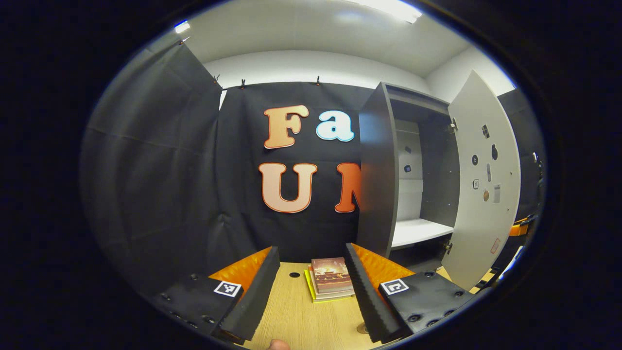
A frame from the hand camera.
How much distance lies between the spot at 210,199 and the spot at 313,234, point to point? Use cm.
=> approx. 63.8 cm
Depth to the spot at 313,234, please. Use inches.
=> approx. 34.1 in
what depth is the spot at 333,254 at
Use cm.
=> approx. 84.9 cm
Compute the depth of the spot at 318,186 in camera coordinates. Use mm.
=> approx. 886 mm
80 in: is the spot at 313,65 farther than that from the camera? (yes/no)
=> no
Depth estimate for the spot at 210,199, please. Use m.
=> approx. 0.729 m
